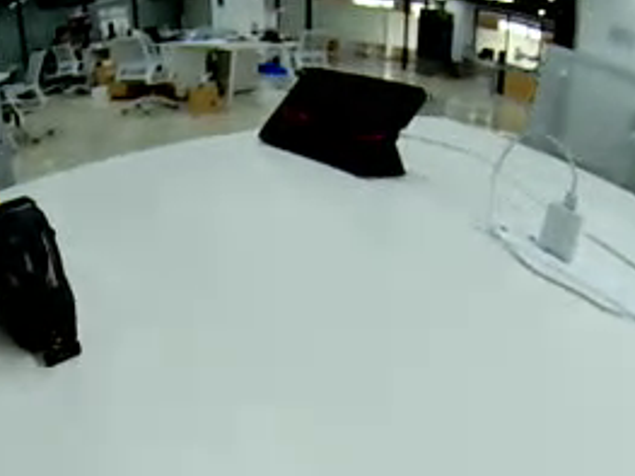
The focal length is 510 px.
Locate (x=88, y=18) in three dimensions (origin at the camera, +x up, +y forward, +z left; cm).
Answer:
(258.2, 488.5, 224.5)

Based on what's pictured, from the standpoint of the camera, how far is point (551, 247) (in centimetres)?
46.2

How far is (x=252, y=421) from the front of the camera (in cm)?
23.2

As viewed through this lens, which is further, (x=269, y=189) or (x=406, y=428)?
(x=269, y=189)

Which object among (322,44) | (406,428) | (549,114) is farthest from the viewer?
(322,44)

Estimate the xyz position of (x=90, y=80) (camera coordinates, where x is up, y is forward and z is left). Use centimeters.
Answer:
(171.9, 468.5, 212.5)

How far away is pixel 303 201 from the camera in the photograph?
1.596 ft

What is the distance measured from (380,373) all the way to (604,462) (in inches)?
5.47

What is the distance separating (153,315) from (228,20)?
509.0 cm

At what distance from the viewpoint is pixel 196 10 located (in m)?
5.391

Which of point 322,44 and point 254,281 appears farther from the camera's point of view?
point 322,44

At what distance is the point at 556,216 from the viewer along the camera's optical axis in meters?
0.477

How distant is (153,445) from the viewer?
210 millimetres

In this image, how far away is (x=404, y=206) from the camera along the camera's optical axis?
0.502 meters

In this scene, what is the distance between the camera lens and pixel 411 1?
5.659m

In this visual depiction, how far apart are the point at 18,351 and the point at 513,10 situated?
6.410 m

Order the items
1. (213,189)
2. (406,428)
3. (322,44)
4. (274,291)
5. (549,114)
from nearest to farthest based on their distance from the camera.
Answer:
(406,428) < (274,291) < (213,189) < (549,114) < (322,44)

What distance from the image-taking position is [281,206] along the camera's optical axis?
1.548 feet

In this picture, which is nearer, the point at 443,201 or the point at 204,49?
the point at 443,201

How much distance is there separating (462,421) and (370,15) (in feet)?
20.047

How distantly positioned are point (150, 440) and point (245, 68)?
4.531m

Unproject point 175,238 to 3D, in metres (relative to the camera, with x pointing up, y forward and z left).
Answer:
(0.002, 0.405, 0.114)

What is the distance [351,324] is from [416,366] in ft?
0.163
